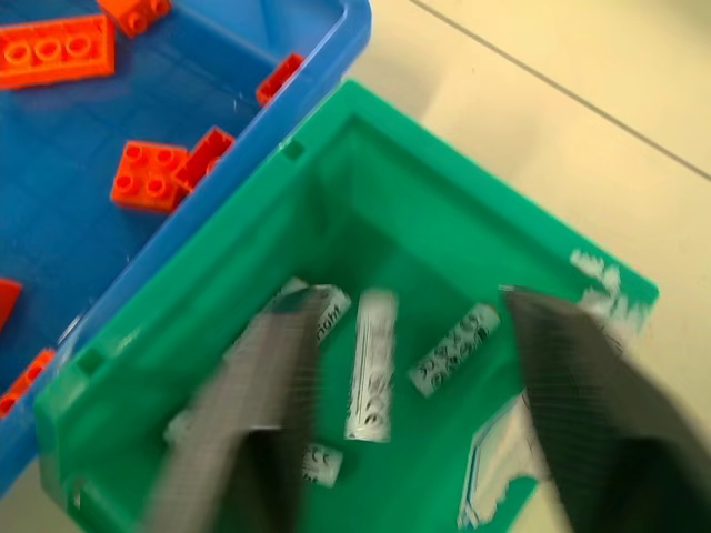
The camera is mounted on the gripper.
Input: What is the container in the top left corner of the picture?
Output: It is a blue plastic tray or bin.
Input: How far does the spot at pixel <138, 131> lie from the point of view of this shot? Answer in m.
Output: About 0.223 metres
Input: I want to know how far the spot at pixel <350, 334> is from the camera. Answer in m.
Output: About 0.199 metres
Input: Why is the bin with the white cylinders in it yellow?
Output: It isn't yellow; it's green.
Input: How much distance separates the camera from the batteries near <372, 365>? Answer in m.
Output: About 0.168 metres
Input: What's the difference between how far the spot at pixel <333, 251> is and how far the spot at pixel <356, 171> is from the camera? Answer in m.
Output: About 0.029 metres
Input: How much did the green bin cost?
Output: The photo can't show what the green bin cost.
